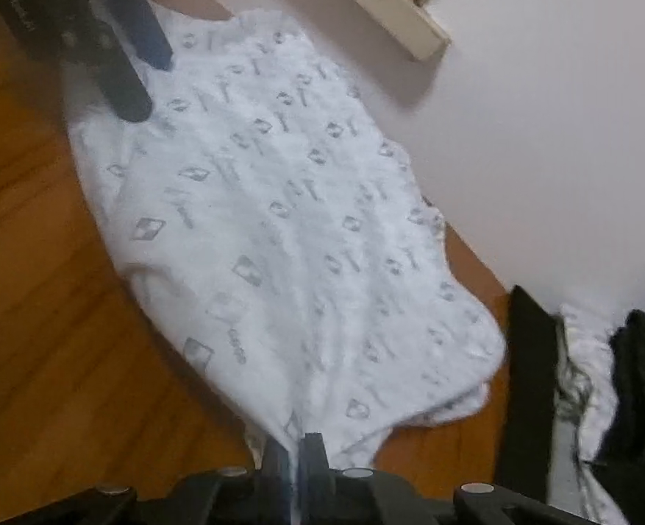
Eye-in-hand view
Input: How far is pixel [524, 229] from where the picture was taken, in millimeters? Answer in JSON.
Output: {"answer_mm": 487}
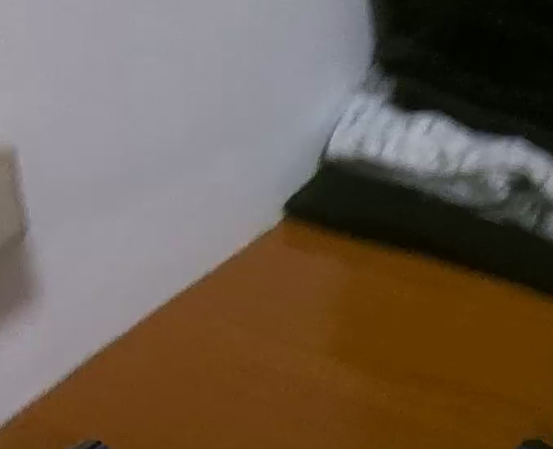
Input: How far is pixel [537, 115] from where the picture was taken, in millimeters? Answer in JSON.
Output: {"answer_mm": 332}
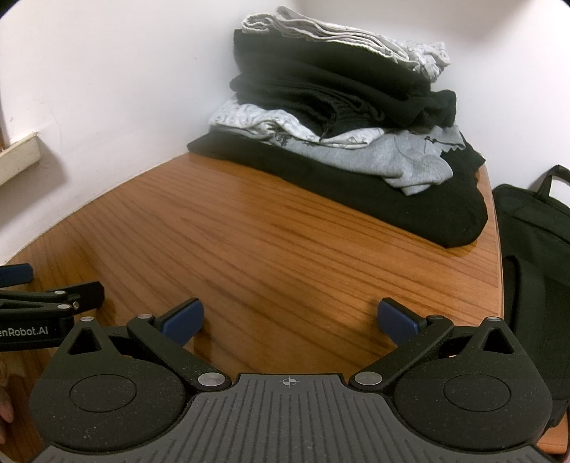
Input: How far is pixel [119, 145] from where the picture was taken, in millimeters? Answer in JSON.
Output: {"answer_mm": 271}
